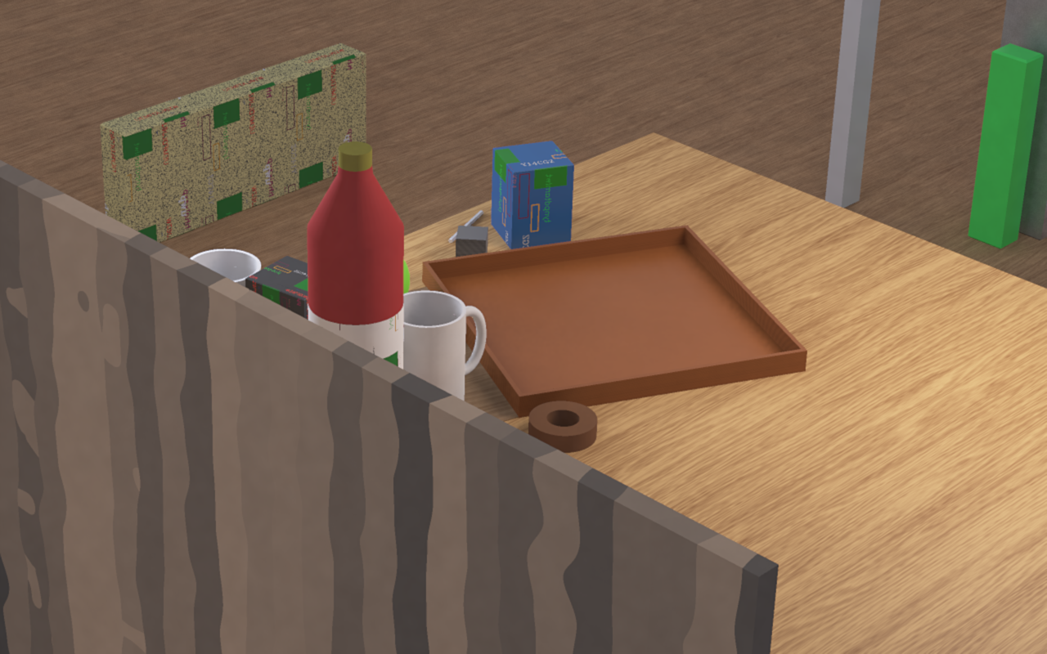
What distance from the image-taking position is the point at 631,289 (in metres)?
2.581

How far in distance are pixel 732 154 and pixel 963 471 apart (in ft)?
8.667

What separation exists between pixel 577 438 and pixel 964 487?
36.8 centimetres

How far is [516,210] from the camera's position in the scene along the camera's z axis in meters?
2.641

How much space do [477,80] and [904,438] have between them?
2.961 metres

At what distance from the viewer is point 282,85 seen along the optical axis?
14.862 ft

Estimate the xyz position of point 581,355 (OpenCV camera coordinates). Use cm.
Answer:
(6.0, 2.9, 245.0)

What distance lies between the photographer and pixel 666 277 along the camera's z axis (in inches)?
102.72

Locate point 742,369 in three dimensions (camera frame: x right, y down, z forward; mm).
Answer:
(221, 43, 2411)

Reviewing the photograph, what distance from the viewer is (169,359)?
1901 millimetres

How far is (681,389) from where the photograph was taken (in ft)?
7.859

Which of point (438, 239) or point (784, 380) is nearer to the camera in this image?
point (784, 380)

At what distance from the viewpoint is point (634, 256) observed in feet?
8.702

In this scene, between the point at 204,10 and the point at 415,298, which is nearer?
the point at 415,298

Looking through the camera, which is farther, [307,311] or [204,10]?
[204,10]

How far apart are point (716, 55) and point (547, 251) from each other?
2.802 metres

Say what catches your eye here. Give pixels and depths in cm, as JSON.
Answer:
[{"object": "block", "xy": [471, 240], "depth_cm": 261.1}]

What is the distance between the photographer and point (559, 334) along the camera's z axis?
2.487 meters
